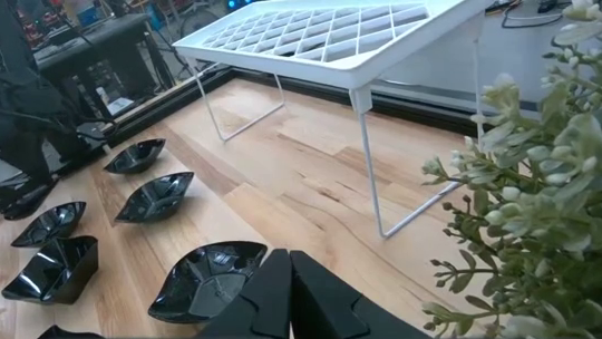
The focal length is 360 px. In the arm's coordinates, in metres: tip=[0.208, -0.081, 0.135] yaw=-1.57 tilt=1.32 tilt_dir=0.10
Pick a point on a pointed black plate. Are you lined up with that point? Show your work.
Pointed black plate: at (207, 277)
Where the gripper would land if lowered vertically: below the image
Offset right in the image ~ -0.100 m
Offset up in the image ~ 0.136 m
Image right, in the arm's axes = (cos(yaw), sin(yaw)) = (cos(-1.57), sin(-1.57)) = (0.001, -1.000)
Image up, in the arm's axes = (-sin(yaw), cos(yaw)) = (1.000, 0.001)
Move = offset right * image right + offset up * image up = -0.100 * (0.001, -1.000) + 0.136 * (1.000, 0.001) = (0.136, 0.100) m
New position = tip + move = (0.208, -0.081) + (0.136, 0.100) = (0.344, 0.019) m
Distance to move = sqrt(0.136**2 + 0.100**2) = 0.169 m
Lined up (within 0.02 m)? 0.169 >= 0.02, so no
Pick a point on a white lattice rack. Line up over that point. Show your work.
White lattice rack: at (324, 42)
Where the gripper would land if lowered vertically: below the image
Offset right in the image ~ 0.046 m
Offset up in the image ~ 0.233 m
Image right, in the arm's axes = (cos(yaw), sin(yaw)) = (cos(-1.57), sin(-1.57)) = (0.001, -1.000)
Image up, in the arm's axes = (-sin(yaw), cos(yaw)) = (1.000, 0.001)
Move = offset right * image right + offset up * image up = 0.046 * (0.001, -1.000) + 0.233 * (1.000, 0.001) = (0.233, -0.046) m
New position = tip + move = (0.208, -0.081) + (0.233, -0.046) = (0.441, -0.127) m
Distance to move = sqrt(0.233**2 + (-0.046)**2) = 0.237 m
Lined up already (within 0.02 m)? 0.237 >= 0.02, so no
